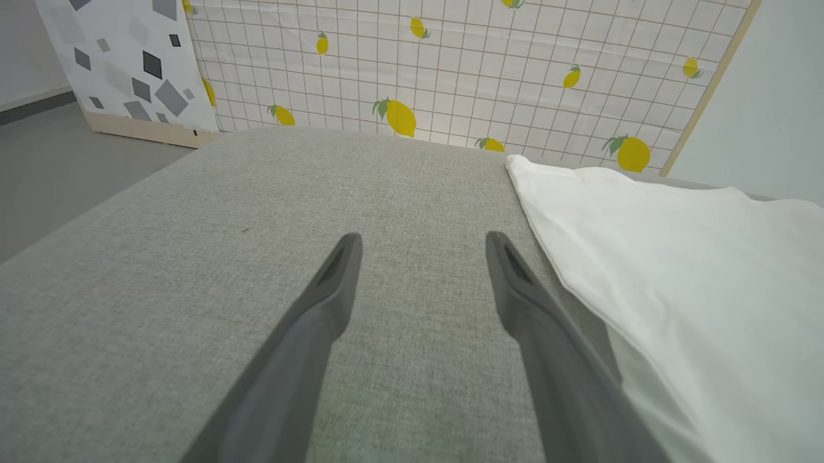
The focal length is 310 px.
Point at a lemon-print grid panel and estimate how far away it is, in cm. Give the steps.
Pixel: (450, 65)
Edges: (212, 86), (716, 86)
Apparent size = 716 - 212 = 504 px
Actual size ≈ 126.1 cm
Depth = focal length × actual size / apparent size = 310 × 126.1 / 504 = 77.6 cm
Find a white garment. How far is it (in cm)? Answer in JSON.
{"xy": [675, 270], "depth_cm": 18.3}
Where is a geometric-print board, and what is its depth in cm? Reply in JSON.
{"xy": [123, 58], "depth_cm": 89.1}
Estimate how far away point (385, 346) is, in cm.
14.1
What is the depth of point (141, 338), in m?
0.142
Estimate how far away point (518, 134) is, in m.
0.797
